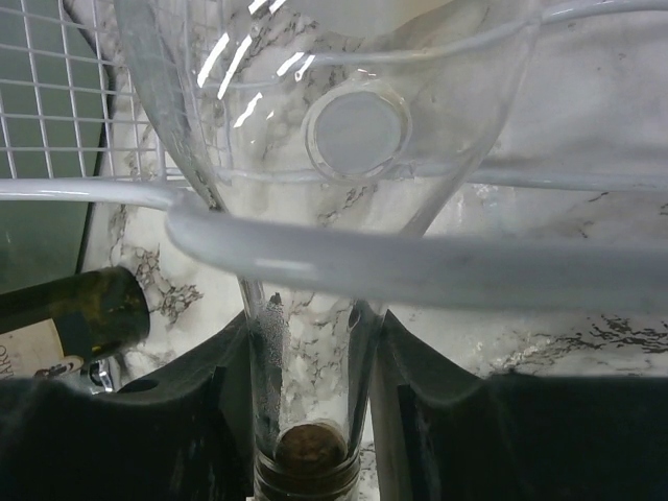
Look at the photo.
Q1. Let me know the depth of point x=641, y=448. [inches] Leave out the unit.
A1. 1.2

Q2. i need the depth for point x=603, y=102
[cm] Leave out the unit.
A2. 11.7

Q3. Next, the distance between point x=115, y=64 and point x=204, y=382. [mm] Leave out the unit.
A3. 283

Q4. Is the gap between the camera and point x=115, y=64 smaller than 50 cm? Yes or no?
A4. yes

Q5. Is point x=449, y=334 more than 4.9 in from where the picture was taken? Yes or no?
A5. yes

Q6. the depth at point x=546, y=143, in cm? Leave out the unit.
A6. 12.9

